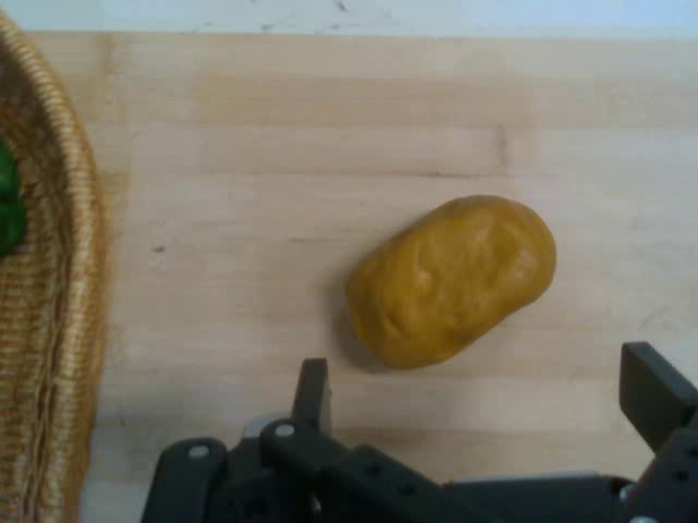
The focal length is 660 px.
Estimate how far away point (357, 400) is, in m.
0.30
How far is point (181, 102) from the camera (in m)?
0.31
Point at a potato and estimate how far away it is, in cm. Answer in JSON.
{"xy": [453, 278], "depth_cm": 25.8}
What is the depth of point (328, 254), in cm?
30.4
